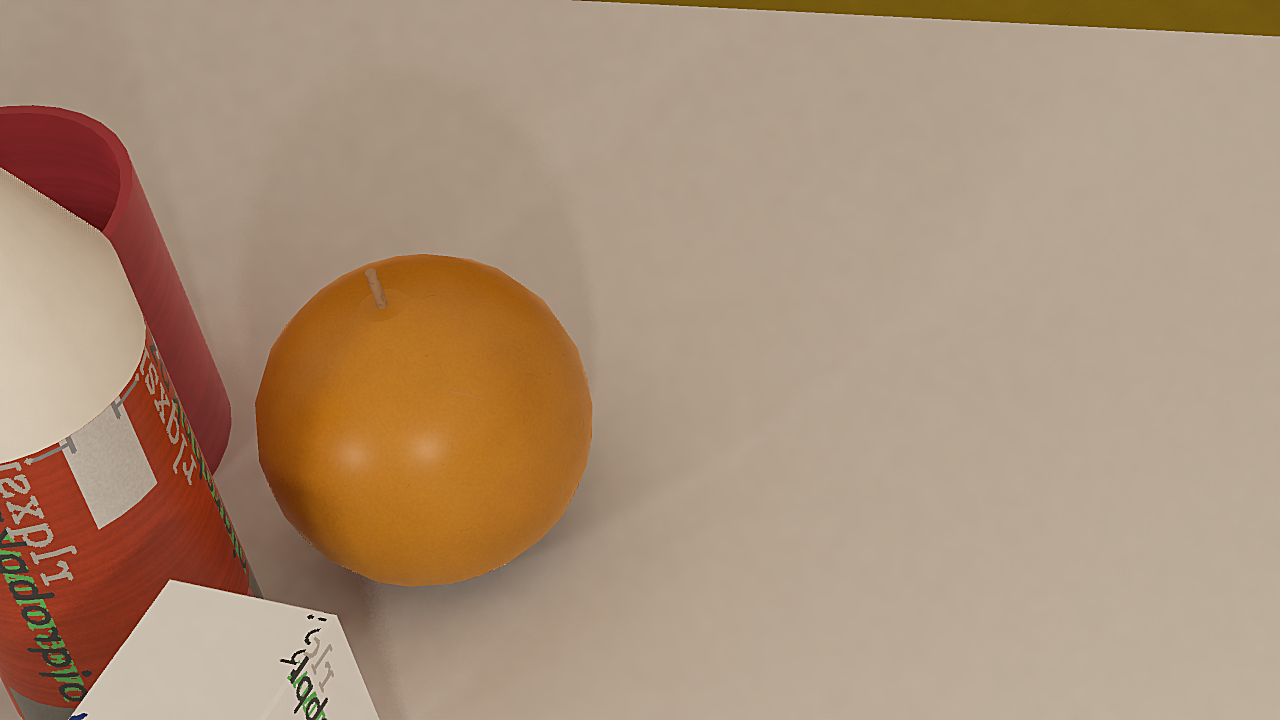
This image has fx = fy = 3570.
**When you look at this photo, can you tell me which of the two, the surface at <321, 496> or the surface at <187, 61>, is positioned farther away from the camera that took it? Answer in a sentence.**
As for the surface at <321, 496> and the surface at <187, 61>, the farther away is the surface at <187, 61>.

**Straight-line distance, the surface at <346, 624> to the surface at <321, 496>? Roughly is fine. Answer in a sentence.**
A straight line from the surface at <346, 624> to the surface at <321, 496> would be 48mm long.

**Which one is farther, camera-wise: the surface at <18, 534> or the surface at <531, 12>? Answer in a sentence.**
Between the surface at <18, 534> and the surface at <531, 12>, the one lying at greater depth is the surface at <531, 12>.

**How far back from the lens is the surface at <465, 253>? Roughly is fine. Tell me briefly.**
The surface at <465, 253> sits 936mm from the camera.

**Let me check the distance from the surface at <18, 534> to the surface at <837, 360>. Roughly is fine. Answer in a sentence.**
The distance separating the surface at <18, 534> and the surface at <837, 360> is roughly 215mm.

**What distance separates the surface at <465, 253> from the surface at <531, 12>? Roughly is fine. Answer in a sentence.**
The surface at <531, 12> lies at a distance from the surface at <465, 253> of about 103mm.

